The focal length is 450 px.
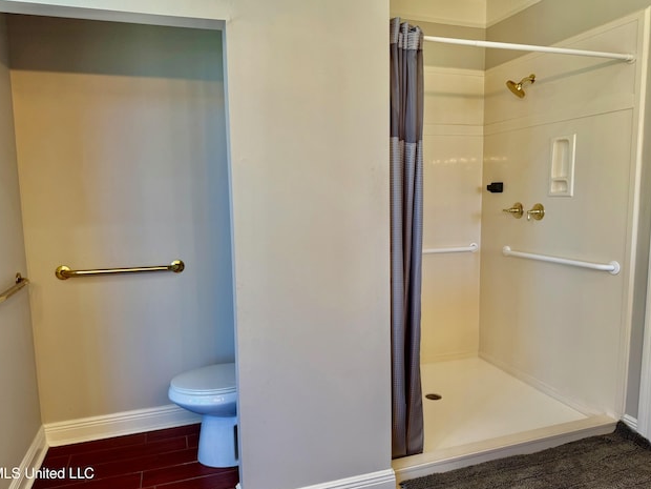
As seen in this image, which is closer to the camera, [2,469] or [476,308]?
[2,469]

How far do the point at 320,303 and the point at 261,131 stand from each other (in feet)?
2.18

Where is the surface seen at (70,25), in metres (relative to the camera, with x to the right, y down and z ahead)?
(-1.20, -1.03, 2.13)

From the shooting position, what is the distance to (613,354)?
226cm

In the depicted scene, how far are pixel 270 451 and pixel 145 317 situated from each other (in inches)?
42.0

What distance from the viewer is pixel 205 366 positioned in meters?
2.42

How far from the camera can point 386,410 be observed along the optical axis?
1.84m

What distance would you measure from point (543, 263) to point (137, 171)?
7.63 ft

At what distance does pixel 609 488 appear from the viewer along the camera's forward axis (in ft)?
6.06

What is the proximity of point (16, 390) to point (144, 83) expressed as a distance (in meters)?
1.51

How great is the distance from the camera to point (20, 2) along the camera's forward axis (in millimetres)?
1345

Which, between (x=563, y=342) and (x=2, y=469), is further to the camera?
(x=563, y=342)

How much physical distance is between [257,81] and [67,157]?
1.19 metres

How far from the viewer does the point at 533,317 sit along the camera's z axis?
9.06 feet

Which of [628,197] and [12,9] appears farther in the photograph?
[628,197]

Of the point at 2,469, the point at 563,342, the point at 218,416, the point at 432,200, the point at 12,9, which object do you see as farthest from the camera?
the point at 432,200

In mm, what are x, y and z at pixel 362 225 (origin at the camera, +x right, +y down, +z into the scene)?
(144, -73, 1735)

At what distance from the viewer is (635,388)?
2171 mm

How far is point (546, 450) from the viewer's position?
2122 mm

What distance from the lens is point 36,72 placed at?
6.90ft

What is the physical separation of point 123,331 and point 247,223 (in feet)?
3.90

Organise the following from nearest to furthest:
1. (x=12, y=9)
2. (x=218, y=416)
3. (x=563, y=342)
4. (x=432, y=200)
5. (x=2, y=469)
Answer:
(x=12, y=9)
(x=2, y=469)
(x=218, y=416)
(x=563, y=342)
(x=432, y=200)

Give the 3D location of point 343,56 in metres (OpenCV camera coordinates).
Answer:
(0.07, -0.69, 1.65)
